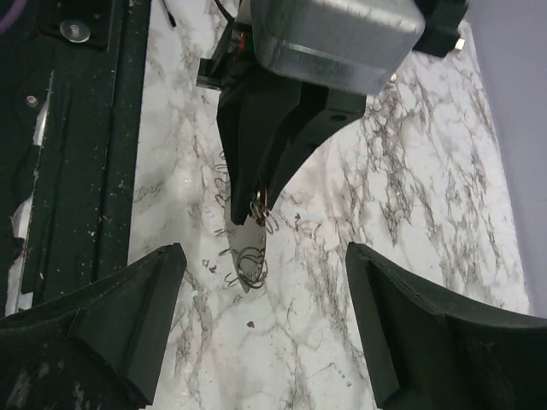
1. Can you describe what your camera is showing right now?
I see black gripper fingers at the bottom edge over a white and grey marble-patterned surface, with another black and grey gripper-like device reaching in from the top and small dark curly shapes beneath it.
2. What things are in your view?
A marble-patterned surface, a black and grey gripper-like device, small dark curly shapes, a black object along the left side, and my own black gripper fingers.
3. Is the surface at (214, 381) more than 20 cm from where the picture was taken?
Yes
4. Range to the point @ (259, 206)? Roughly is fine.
Approximately 21 cm
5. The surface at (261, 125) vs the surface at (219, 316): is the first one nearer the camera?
Yes
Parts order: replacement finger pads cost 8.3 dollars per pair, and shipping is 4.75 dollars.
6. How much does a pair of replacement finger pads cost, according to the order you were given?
A pair of replacement finger pads costs 8.3 dollars.
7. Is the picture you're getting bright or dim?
It's fairly dim, with soft, muted lighting.
